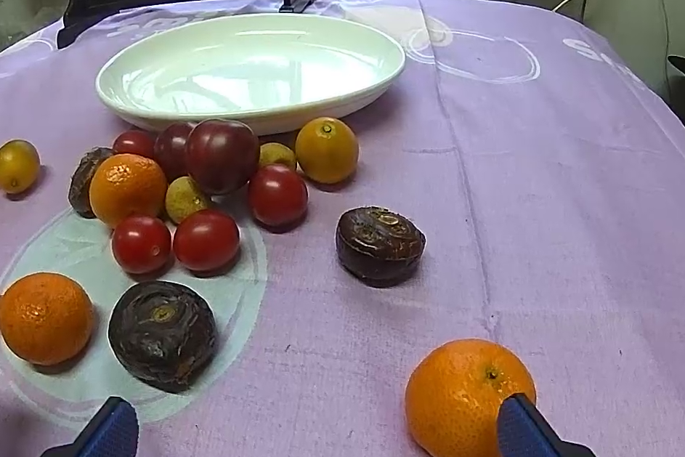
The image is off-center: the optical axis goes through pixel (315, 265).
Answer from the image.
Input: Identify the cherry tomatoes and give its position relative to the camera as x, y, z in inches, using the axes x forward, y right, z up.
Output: (7.9, -2.0, 0.6)
